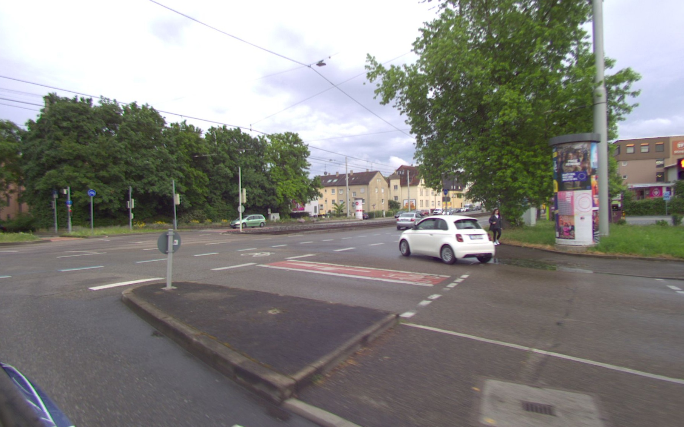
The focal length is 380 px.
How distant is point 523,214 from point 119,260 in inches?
678

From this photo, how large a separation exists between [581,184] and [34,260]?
18.5m

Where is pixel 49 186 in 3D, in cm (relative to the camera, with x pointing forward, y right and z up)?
(3285, -2590, 231)

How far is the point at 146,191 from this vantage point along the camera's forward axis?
3782 centimetres

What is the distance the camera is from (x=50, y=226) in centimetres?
3501

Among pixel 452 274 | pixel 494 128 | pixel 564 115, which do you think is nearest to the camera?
pixel 452 274

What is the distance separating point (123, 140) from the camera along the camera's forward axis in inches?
1470

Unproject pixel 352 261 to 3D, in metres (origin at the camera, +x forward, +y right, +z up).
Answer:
(12.60, 0.36, -1.55)

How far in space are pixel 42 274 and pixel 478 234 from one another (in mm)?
11549

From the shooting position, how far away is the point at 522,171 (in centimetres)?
1800

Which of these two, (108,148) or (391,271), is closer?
(391,271)

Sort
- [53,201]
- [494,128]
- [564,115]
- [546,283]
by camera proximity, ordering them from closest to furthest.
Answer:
[546,283]
[564,115]
[494,128]
[53,201]

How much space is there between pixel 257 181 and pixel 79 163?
2176cm

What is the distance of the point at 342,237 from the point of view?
23716 millimetres

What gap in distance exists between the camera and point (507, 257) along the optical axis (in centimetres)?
1129

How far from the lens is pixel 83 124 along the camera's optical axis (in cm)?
3526

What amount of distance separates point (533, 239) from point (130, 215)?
38.7 meters

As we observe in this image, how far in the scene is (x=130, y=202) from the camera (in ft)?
134

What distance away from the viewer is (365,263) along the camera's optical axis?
1165cm

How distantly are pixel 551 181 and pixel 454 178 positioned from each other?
5.88 m

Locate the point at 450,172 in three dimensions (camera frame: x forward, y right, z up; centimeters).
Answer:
(1911, 546, 203)

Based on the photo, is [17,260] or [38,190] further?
[38,190]

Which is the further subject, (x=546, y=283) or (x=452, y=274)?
(x=452, y=274)
